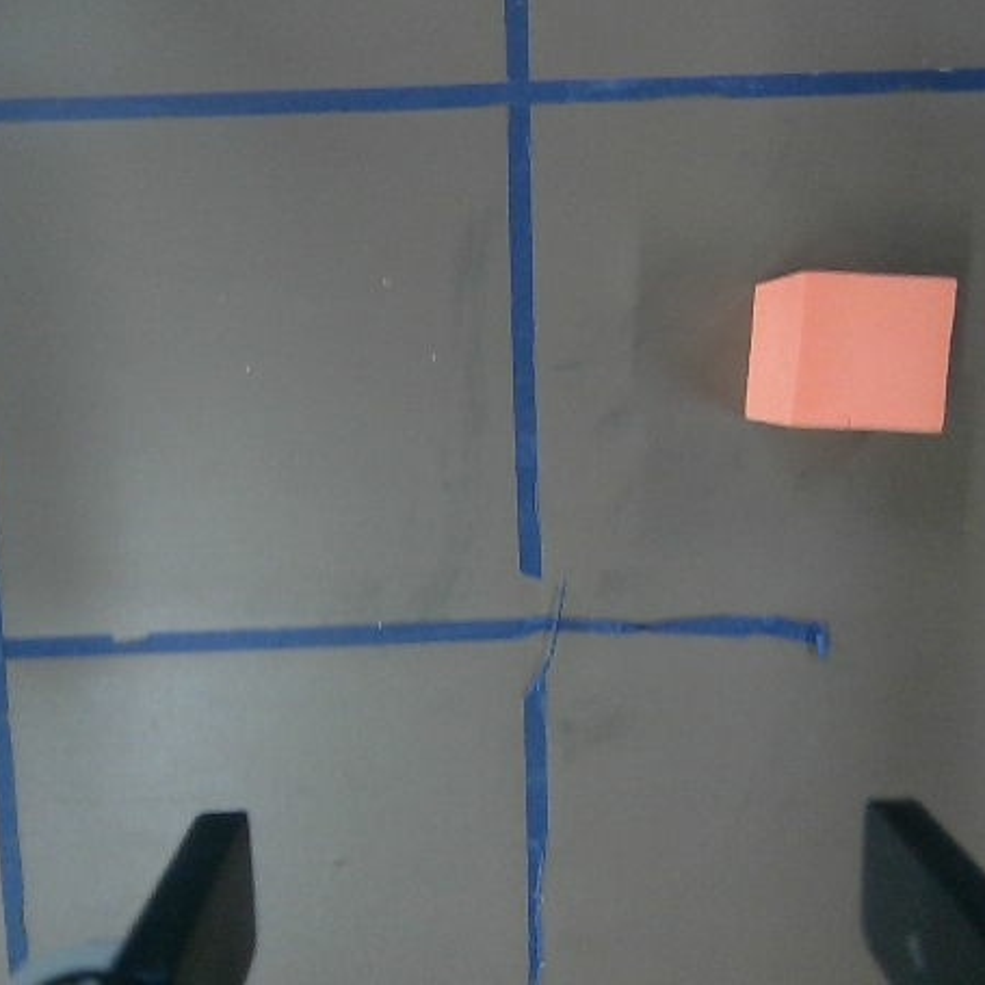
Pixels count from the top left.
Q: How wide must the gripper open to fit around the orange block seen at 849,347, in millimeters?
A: For the orange block seen at 849,347, the width is 78 mm.
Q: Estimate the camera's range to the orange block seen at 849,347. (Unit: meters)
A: The distance between the lens and the orange block seen at 849,347 is 0.385 m.
